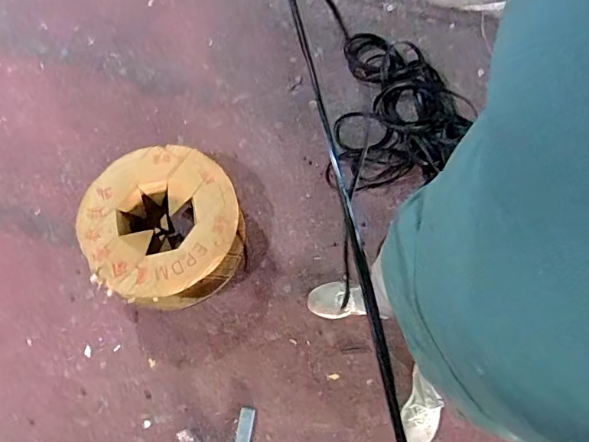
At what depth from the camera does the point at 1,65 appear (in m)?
1.75

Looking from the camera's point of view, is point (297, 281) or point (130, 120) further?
point (130, 120)

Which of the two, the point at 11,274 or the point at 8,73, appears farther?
the point at 8,73

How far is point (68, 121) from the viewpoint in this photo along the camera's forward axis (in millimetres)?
1705

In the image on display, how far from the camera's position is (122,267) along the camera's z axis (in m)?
1.33

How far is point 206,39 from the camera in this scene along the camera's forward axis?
5.880 ft

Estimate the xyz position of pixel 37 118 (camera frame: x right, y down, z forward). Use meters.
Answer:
(-0.948, -0.377, 1.687)

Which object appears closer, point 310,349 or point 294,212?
point 310,349

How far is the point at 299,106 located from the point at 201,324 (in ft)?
2.85

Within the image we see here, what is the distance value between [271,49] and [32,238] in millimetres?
1120

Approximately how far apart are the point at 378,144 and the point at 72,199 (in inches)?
43.25

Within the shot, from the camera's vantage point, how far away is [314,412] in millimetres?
1412

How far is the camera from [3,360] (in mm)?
1462

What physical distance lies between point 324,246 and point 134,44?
1111 millimetres

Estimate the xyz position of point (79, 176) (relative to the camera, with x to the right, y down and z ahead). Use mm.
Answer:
(-769, -160, 1632)

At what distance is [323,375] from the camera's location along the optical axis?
1.44 m

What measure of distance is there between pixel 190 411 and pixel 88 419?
31.4 cm

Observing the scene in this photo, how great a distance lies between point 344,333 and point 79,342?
0.84 metres

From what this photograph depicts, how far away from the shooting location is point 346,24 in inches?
70.43

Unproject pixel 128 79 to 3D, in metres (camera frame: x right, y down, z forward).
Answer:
(-0.639, -0.542, 1.755)

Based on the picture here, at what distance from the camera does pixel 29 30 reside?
5.883 ft
